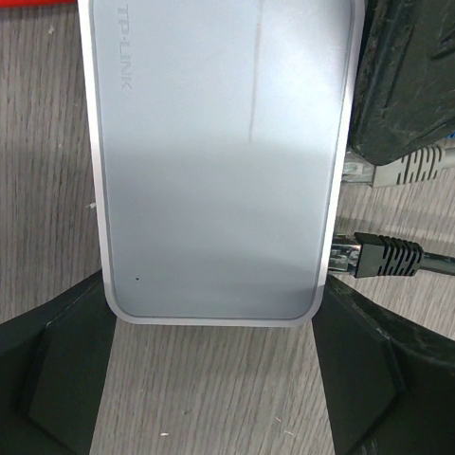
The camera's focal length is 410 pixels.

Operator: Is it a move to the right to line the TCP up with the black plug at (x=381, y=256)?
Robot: yes
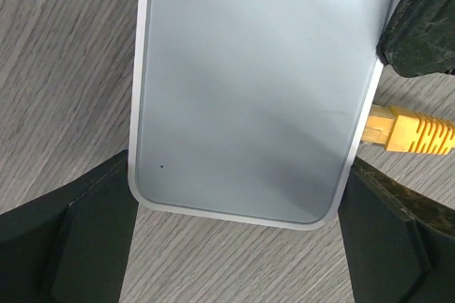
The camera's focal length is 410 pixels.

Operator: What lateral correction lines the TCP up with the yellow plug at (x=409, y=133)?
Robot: About 56 mm right.
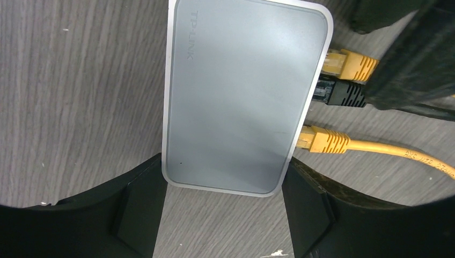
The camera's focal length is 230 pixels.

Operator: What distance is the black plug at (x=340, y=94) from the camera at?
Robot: 121 mm.
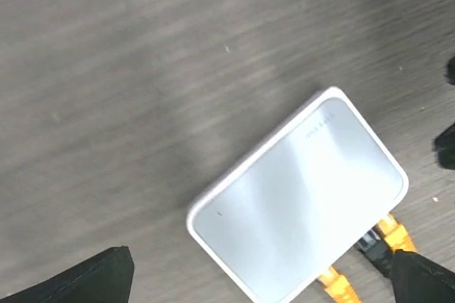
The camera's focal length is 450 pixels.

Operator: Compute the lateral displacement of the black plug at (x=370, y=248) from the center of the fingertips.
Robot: Roughly 60 mm right.
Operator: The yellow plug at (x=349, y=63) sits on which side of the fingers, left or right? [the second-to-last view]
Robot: Right, no doubt.
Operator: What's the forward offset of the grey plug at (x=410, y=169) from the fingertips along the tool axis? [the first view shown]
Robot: 16 mm ahead.
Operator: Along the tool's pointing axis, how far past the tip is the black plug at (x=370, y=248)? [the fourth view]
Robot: The black plug at (x=370, y=248) is 58 mm ahead.
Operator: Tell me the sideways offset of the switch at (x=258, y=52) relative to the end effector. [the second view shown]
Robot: Estimate: 7 mm right.
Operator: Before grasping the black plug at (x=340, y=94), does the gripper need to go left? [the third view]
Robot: no
